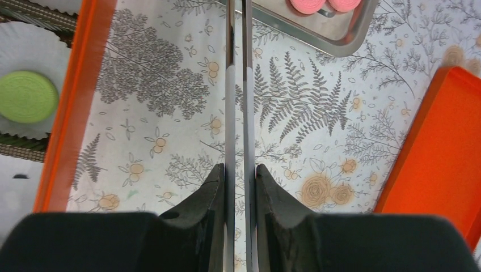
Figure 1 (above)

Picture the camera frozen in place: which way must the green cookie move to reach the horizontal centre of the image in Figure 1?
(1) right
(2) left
1
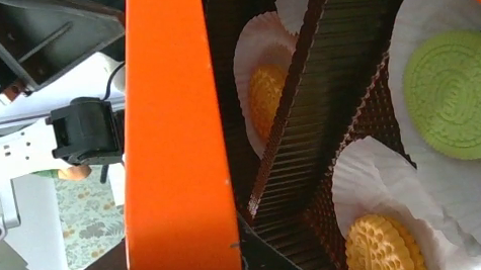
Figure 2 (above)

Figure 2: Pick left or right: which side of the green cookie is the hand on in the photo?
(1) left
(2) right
1
